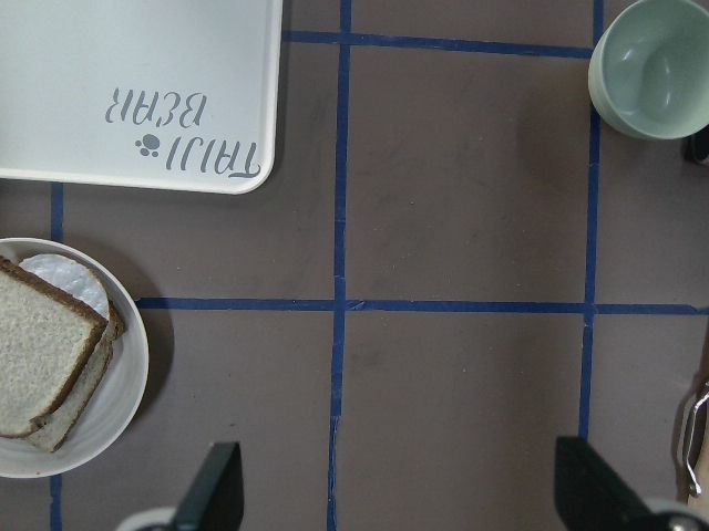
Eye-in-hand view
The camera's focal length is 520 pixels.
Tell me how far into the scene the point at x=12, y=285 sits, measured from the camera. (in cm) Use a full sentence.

The distance from the camera to the point at x=12, y=285 is 39.7 cm.

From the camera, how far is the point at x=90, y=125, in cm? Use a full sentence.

The camera sees the point at x=90, y=125 at a depth of 44.1 cm.

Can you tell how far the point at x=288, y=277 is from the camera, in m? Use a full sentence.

The z-distance from the camera to the point at x=288, y=277 is 0.463 m.

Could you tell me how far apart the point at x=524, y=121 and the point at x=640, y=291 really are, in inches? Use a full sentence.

The straight-line distance between the point at x=524, y=121 and the point at x=640, y=291 is 7.8 in.

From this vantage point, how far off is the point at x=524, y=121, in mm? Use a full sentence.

Relative to the camera, the point at x=524, y=121 sits at a depth of 477 mm.

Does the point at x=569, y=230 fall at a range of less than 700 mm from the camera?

Yes.

